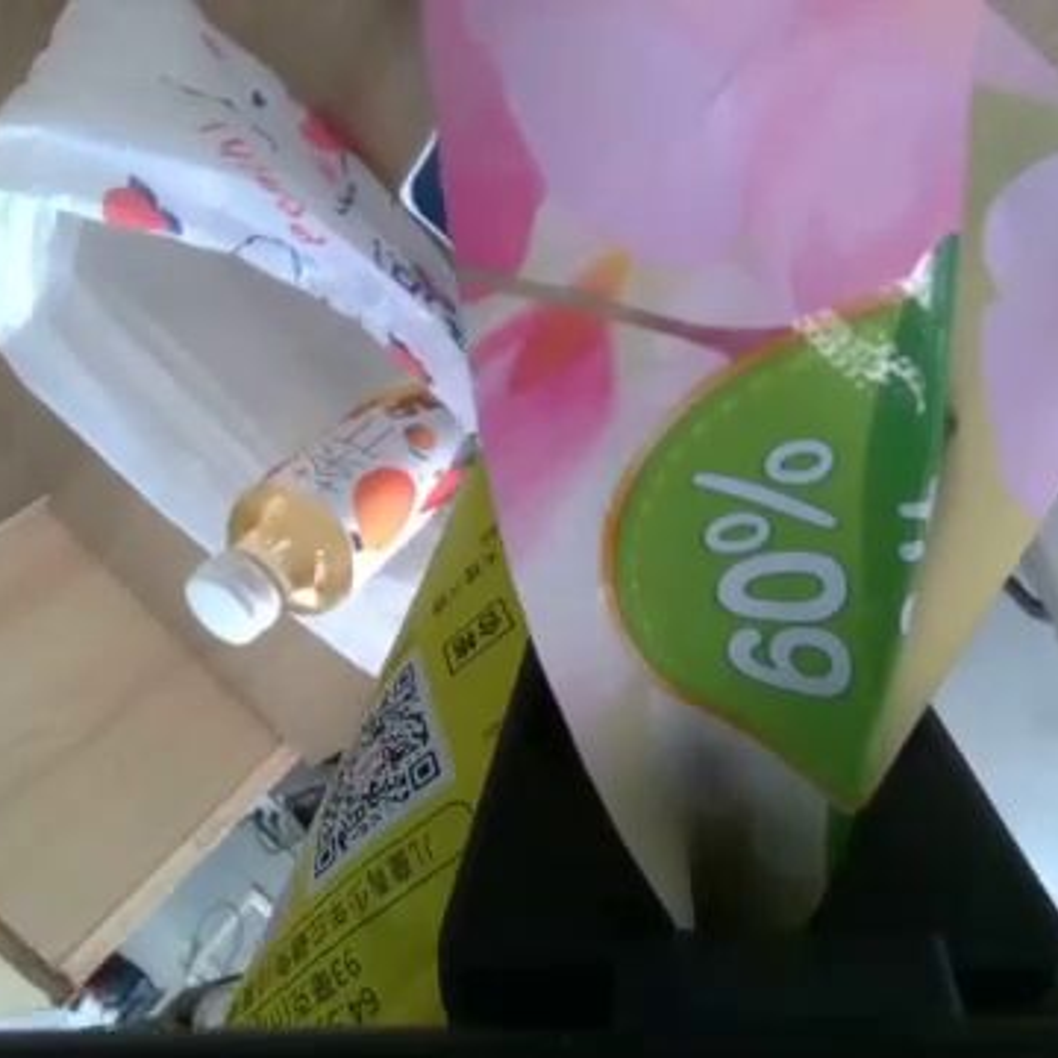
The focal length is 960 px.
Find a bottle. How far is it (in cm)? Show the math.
Location: (324, 518)
Endpoints: (282, 463), (368, 575)
Size in pixels = sqrt((368 - 282)^2 + (575 - 463)^2) = 141 px
Real size ≈ 6.5 cm
Depth = focal length * real size / size in pixels = 960 * 6.5 / 141 = 44.3 cm
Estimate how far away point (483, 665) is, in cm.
11.3
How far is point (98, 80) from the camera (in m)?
0.387
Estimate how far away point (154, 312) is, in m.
0.520
